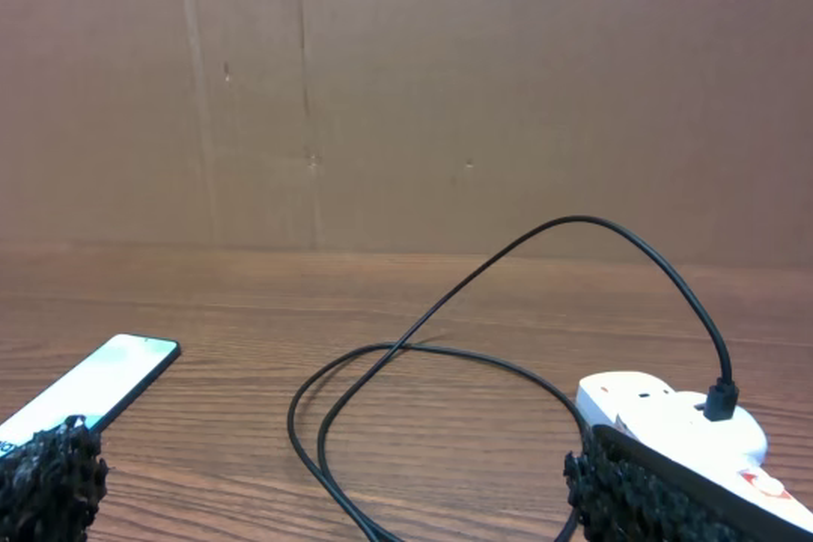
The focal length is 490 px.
The distance between the lens and the phone is 15.5in.
To bring the tool in line with the phone, nudge it left.
To be level with the black plug, the gripper must still advance 5.4in.
